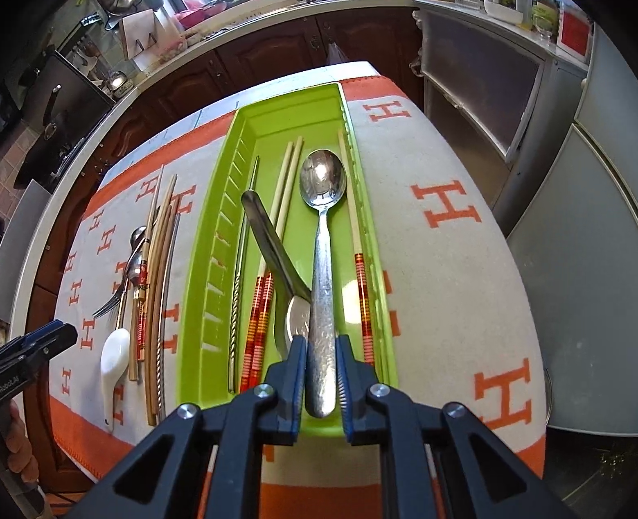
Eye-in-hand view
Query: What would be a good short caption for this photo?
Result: Sorting chopsticks and spoons in a kitchen
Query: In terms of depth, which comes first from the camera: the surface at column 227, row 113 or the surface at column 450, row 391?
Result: the surface at column 450, row 391
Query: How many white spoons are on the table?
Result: There is one white spoon.
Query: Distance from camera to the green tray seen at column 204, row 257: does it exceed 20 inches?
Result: Nope
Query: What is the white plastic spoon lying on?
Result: It is lying on the patterned cloth covering the table, to the left of the tray.
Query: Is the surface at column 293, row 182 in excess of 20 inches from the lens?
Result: Nope
